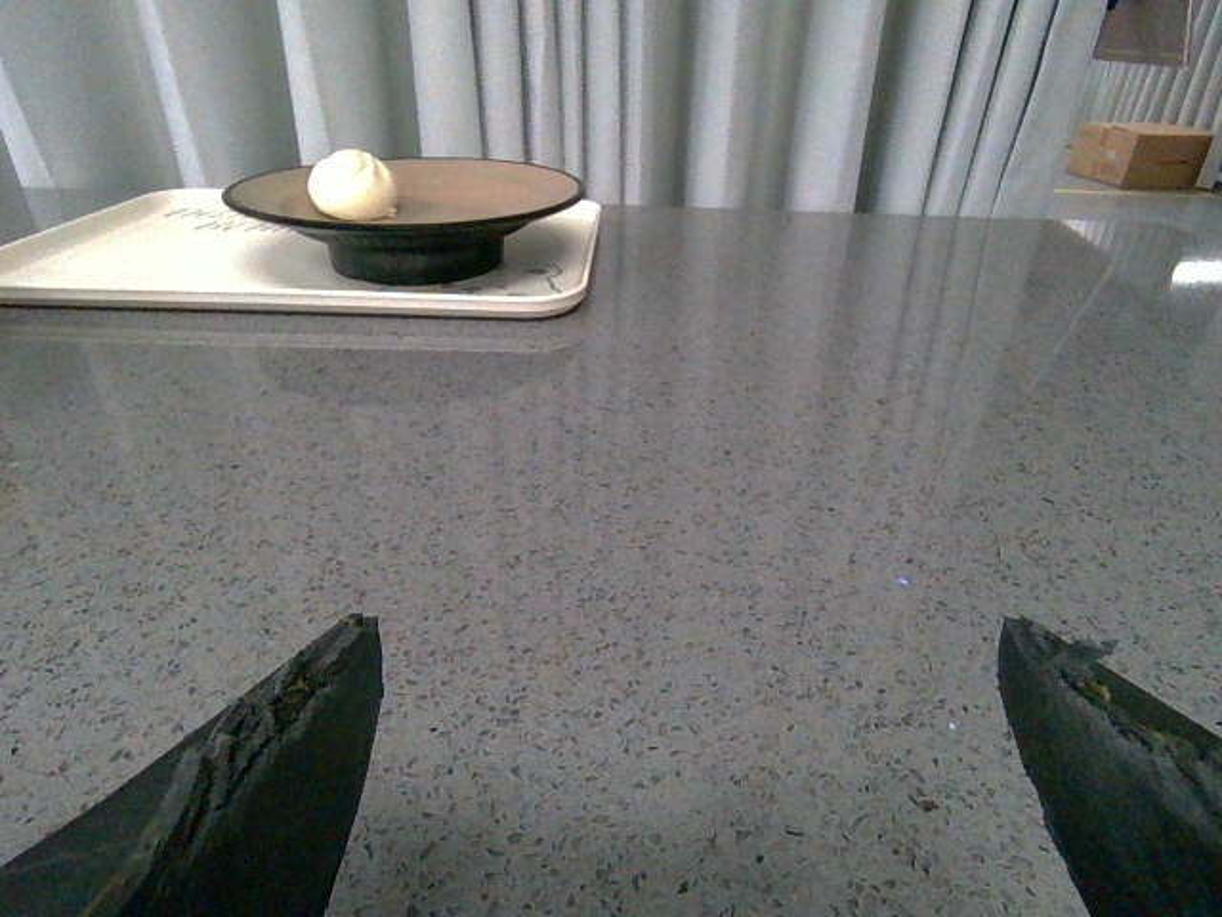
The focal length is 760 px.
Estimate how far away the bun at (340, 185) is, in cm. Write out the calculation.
Physical size ≈ 5.4 cm
Edges: (308, 185), (394, 185)
Apparent size = 394 − 308 = 86 px
Distance from the camera = focal length × physical size ÷ apparent size = 760 × 5.4 ÷ 86 = 47.7 cm
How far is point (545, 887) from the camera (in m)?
0.149
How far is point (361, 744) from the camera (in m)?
0.094
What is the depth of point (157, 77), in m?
0.661
